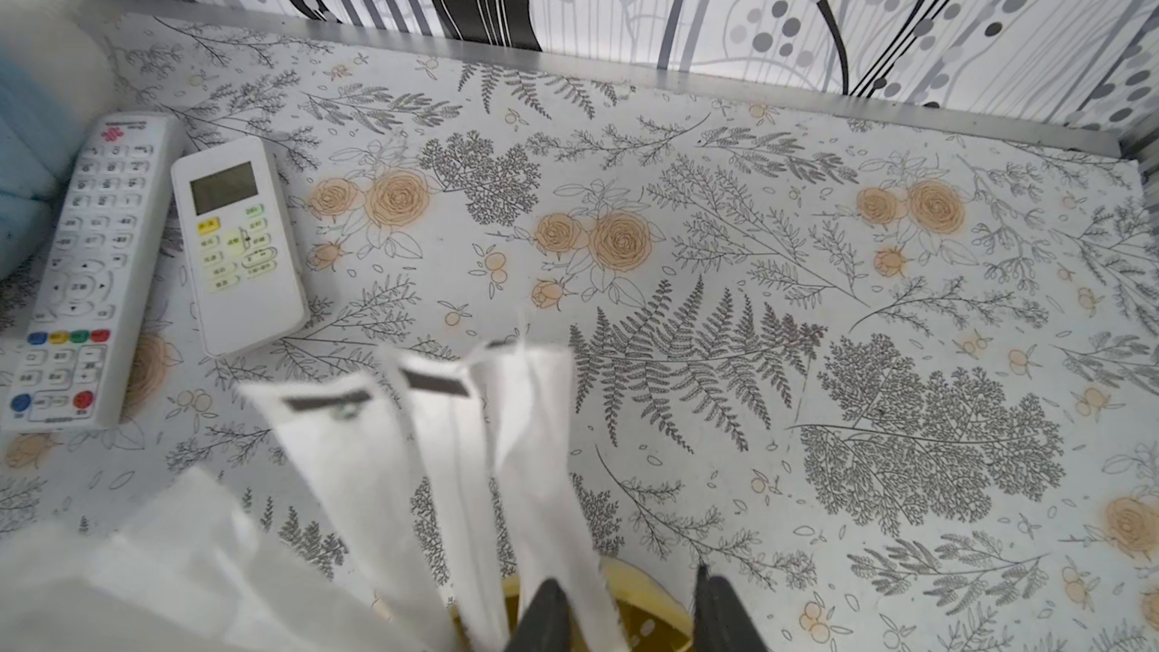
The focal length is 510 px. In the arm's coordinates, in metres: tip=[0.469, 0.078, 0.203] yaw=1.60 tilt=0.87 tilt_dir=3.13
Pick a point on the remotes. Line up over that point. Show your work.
Remotes: pixel (238, 246)
Going straight down, the gripper lands at: (617, 571)
Error right in the image ≈ -0.222 m
Error up in the image ≈ 0.159 m
Image right, in the arm's axes = (cos(yaw), sin(yaw)) = (cos(1.60), sin(1.60)) = (-0.029, 1.000)
Image up, in the arm's axes = (-sin(yaw), cos(yaw)) = (-1.000, -0.029)
Move = error right × image right + error up × image up = -0.222 × (-0.029, 1.000) + 0.159 × (-1.000, -0.029) = (-0.153, -0.227) m
New position = tip + move = (0.469, 0.078) + (-0.153, -0.227) = (0.316, -0.149) m
Length of the move = √((-0.153)² + (-0.227)²) = 0.274 m
Lined up before the move (within 0.02 m)? 0.274 ≥ 0.02, so no
